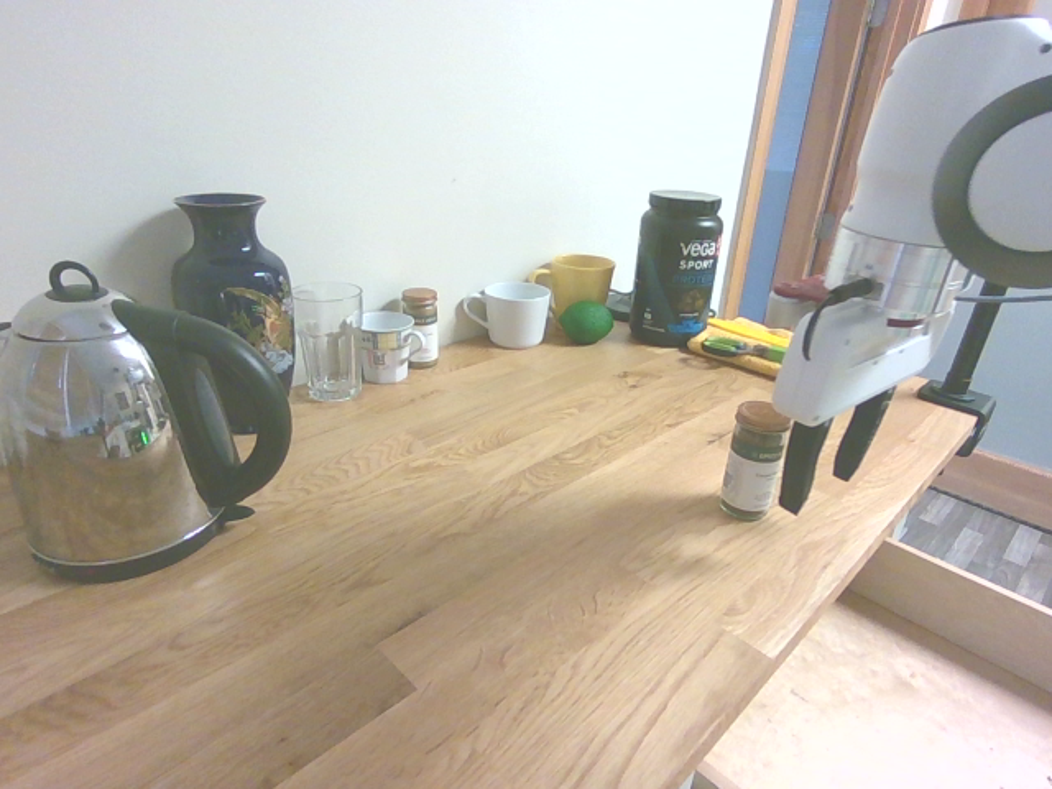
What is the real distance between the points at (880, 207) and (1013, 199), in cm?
12.9
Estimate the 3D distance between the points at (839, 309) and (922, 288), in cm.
5.9
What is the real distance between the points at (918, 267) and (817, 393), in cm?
10.5
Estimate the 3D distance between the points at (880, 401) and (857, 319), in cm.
14.9
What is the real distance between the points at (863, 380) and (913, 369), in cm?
9.5
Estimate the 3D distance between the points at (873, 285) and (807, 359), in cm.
7.1
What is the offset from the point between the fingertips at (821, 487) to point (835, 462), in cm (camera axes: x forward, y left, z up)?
2.7, -2.6, 1.8
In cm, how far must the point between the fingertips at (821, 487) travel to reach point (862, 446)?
5.2
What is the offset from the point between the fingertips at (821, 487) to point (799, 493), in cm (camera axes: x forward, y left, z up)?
-3.9, 3.5, 0.0
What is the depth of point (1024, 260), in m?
0.31
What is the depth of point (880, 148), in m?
0.42
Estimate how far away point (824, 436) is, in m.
0.48
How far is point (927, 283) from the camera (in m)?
0.43
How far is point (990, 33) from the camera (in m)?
0.37
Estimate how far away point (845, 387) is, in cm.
45.1
